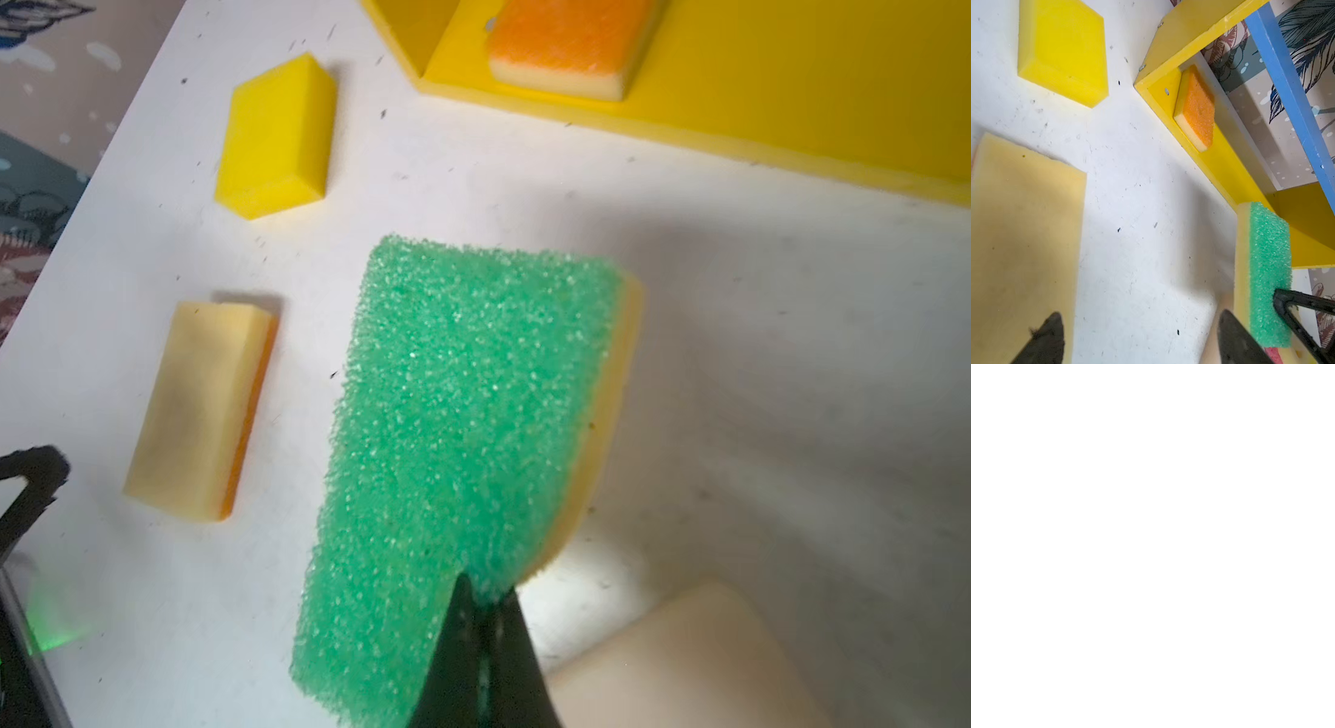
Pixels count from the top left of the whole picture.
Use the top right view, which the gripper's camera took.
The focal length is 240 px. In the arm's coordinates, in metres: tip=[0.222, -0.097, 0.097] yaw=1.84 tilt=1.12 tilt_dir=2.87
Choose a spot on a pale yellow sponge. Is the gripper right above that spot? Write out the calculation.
Pale yellow sponge: at (1013, 256)
Where the gripper would land: (1031, 314)
Gap right in the image ≈ -0.026 m
Gap up in the image ≈ 0.028 m
Image right, in the arm's axes = (cos(yaw), sin(yaw)) = (cos(1.84), sin(1.84)) = (-0.266, 0.964)
Image up, in the arm's axes = (-sin(yaw), cos(yaw)) = (-0.964, -0.266)
Move = gap right × image right + gap up × image up = -0.026 × (-0.266, 0.964) + 0.028 × (-0.964, -0.266) = (-0.020, -0.033) m
Target = tip + move = (0.222, -0.097) + (-0.020, -0.033) = (0.202, -0.130) m
Distance to move = √((-0.020)² + (-0.033)²) = 0.039 m
Lined up (within 0.02 m)? 0.039 ≥ 0.02, so no
